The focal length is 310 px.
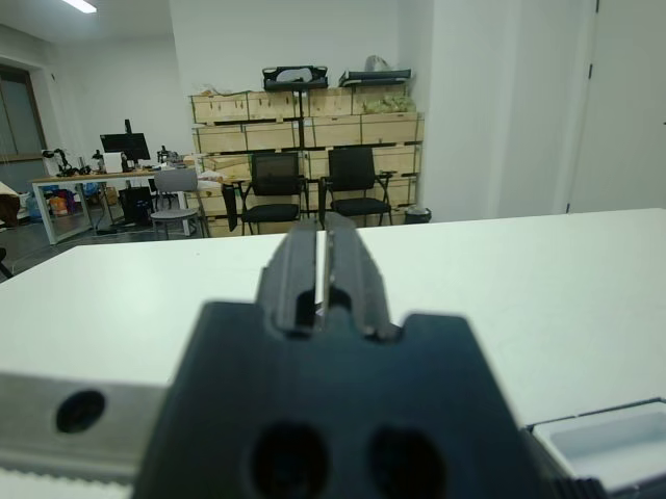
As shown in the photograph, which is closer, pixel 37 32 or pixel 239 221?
pixel 239 221

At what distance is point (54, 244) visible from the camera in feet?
9.511

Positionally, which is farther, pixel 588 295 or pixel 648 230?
pixel 648 230

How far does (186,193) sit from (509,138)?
2596mm

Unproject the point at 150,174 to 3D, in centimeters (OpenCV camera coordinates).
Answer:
(-143.3, -67.2, 267.8)

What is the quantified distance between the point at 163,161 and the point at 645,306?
11.398 ft

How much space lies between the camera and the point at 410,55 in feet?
8.436

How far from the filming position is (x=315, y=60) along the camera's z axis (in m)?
2.841

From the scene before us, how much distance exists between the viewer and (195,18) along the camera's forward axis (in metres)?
2.721

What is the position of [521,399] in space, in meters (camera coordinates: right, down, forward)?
(0.159, 0.114, 0.234)

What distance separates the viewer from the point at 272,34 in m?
2.769

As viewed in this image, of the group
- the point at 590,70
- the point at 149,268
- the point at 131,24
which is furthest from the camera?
the point at 131,24

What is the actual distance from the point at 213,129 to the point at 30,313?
8.452 ft

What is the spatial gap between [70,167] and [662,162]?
4579 millimetres

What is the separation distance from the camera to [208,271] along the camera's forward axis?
52.3 centimetres

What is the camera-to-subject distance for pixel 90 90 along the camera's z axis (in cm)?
373.8

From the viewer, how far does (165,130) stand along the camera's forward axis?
3.864 meters

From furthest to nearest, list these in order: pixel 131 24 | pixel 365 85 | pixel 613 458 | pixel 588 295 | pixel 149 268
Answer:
1. pixel 131 24
2. pixel 365 85
3. pixel 149 268
4. pixel 588 295
5. pixel 613 458

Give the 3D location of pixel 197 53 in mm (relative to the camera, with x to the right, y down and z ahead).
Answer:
(-1079, -1820, 2815)

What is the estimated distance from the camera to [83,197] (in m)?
3.221

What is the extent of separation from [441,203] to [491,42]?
46.29 inches

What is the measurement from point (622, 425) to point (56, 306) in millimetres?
624

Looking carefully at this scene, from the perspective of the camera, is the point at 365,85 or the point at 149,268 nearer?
the point at 149,268
